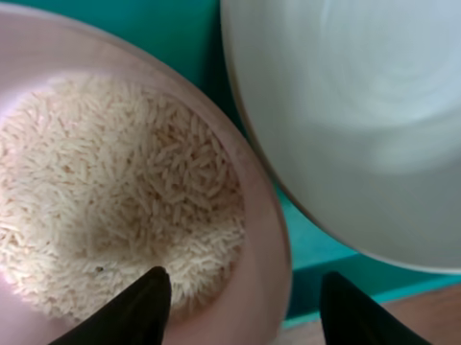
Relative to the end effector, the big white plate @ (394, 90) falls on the right.
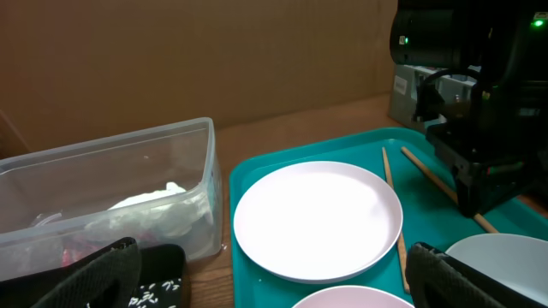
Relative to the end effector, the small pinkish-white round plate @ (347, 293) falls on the right.
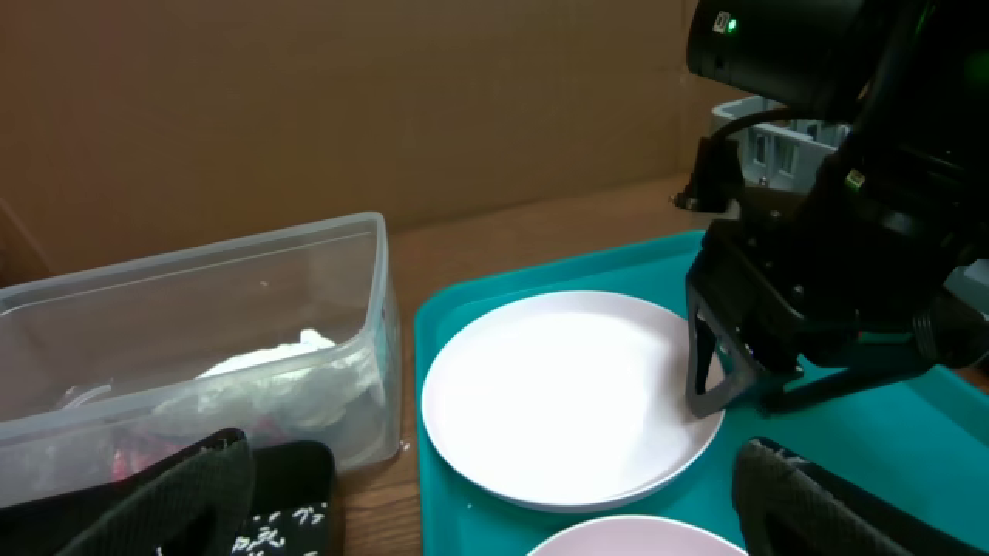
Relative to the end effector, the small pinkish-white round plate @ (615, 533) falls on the right.
